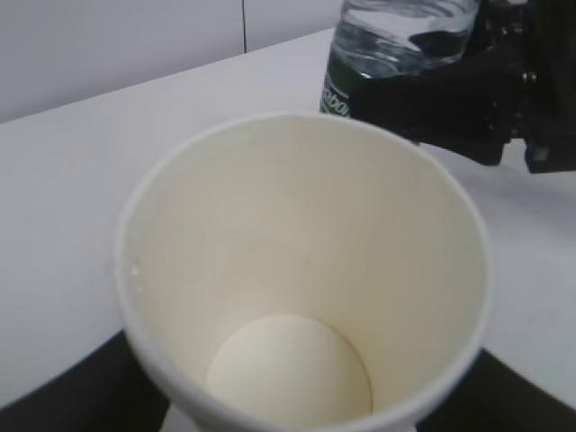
Pixel (76, 269) appears at a camera distance of 256 mm.
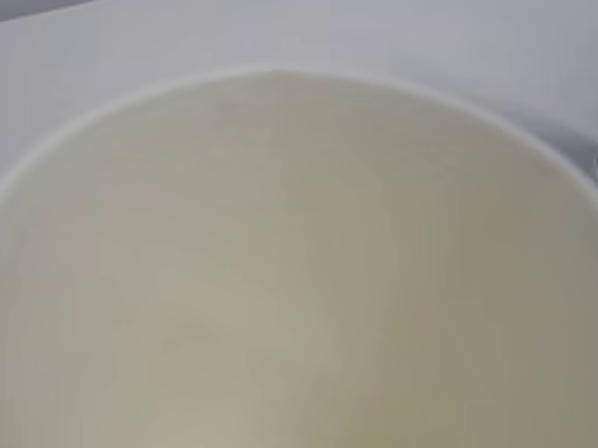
Pixel (492, 80) appears at a camera distance of 428 mm.
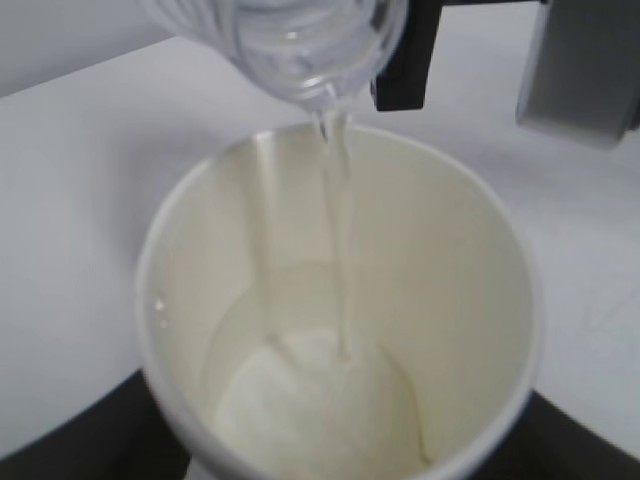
Pixel (506, 189) appears at a camera distance of 300 mm.
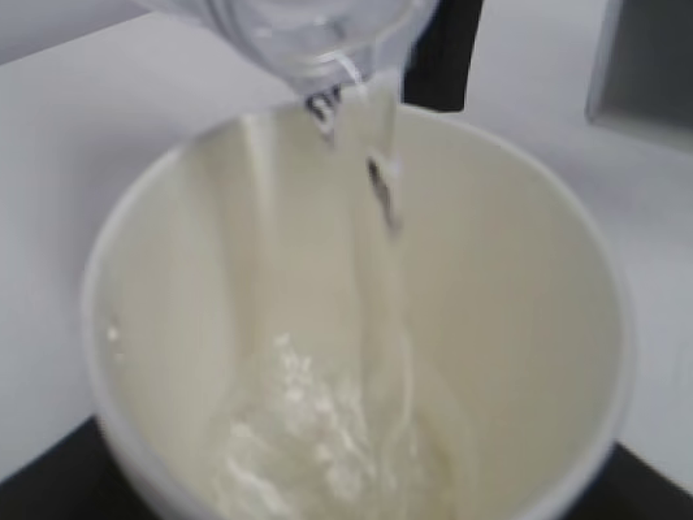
Pixel (143, 31) appears at a camera distance of 400 mm.
